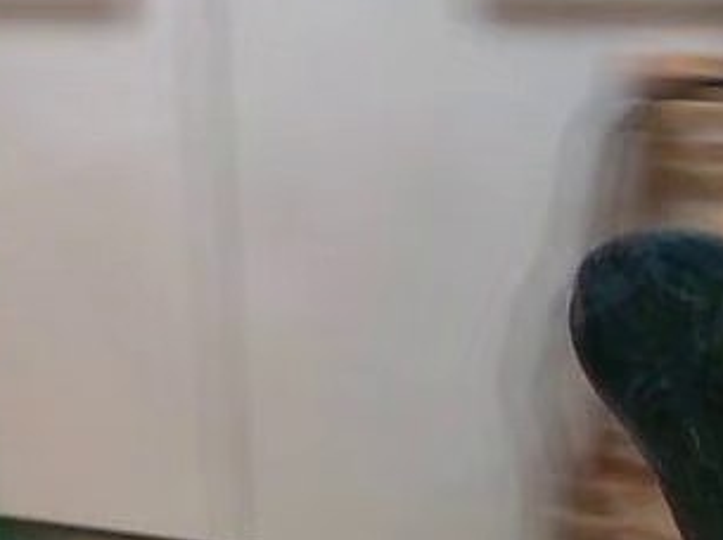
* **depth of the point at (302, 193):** 0.77 m.
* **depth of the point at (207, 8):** 0.69 m.
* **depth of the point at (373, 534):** 0.94 m.
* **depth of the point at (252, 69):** 0.72 m.
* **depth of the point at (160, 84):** 0.73 m.
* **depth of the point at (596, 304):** 0.10 m.
